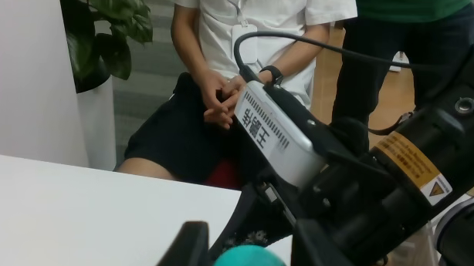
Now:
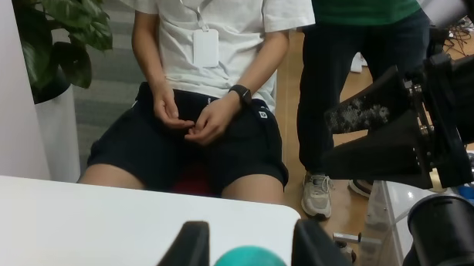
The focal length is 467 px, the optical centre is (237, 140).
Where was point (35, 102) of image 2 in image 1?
[77, 92]
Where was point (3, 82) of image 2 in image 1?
[47, 71]
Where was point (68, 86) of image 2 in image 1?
[108, 77]
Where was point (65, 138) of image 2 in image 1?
[104, 128]
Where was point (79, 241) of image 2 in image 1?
[116, 230]
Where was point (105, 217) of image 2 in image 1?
[142, 207]
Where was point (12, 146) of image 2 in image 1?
[54, 135]
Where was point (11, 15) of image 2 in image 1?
[57, 5]
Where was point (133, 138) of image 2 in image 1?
[170, 130]
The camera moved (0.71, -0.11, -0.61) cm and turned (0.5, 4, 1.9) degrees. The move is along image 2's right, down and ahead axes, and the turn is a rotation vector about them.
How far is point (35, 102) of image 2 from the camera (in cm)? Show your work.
Match in image 1: (77, 92)
Lens distortion: small
Corrected for the turn = (77, 92) rotated by (-0.5, -4, -1.9) degrees = (38, 101)
Shift in x = 38 − 35 = 3 px, too small to triangulate
Estimated depth ≈ 108.4 cm
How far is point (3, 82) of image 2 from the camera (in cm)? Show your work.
Match in image 1: (47, 71)
Lens distortion: small
Corrected for the turn = (47, 71) rotated by (-0.5, -4, -1.9) degrees = (6, 80)
Shift in x = 6 − 3 = 3 px, too small to triangulate
Estimated depth ≈ 80.1 cm
